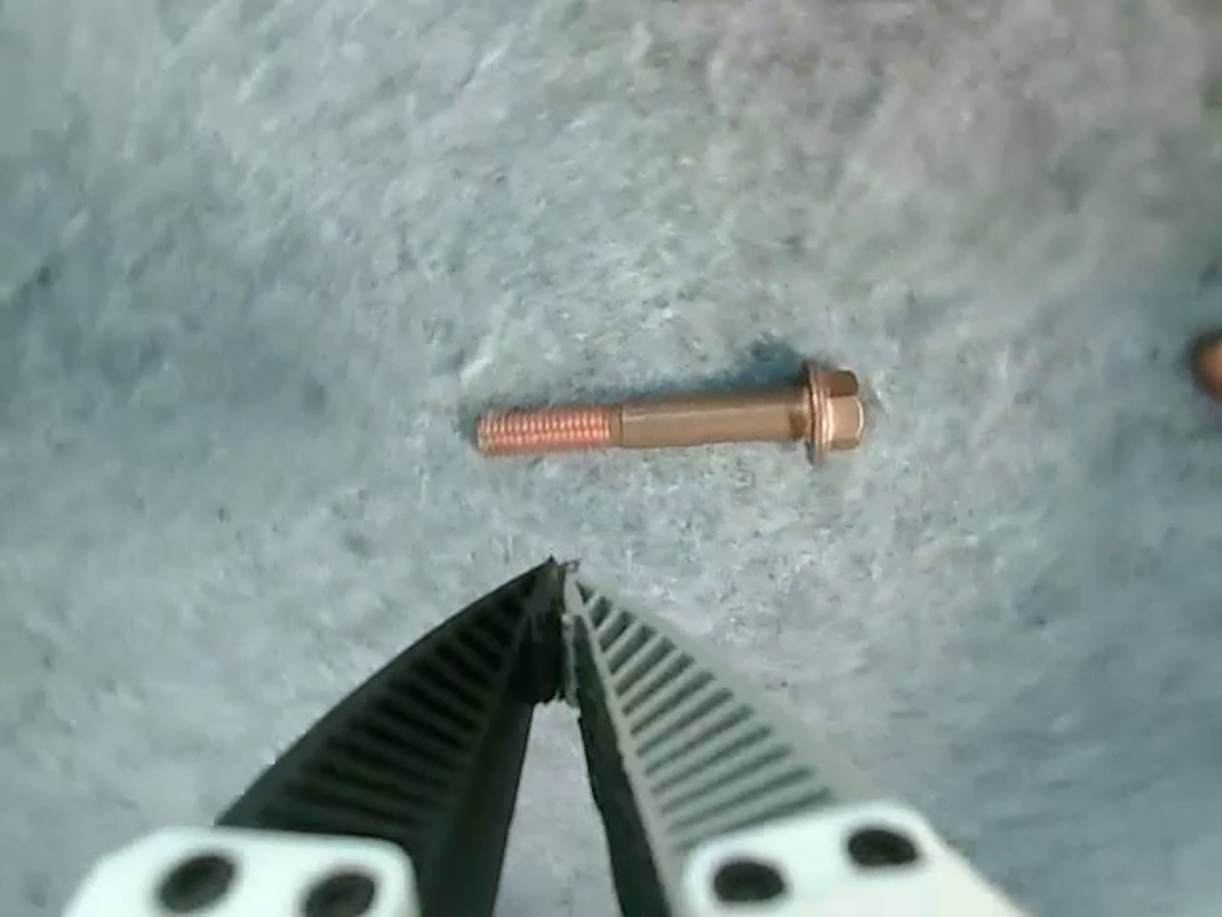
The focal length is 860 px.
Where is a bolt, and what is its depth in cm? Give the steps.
Location: (671, 417)
Edges: (489, 411), (863, 411)
Size in pixels = 863 − 489 = 374 px
Actual size ≈ 7.5 cm
Distance = focal length × actual size ÷ size in pixels = 860 × 7.5 ÷ 374 = 17.2 cm
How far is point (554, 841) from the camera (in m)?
0.202
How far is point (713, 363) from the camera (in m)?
0.172
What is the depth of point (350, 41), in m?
0.161
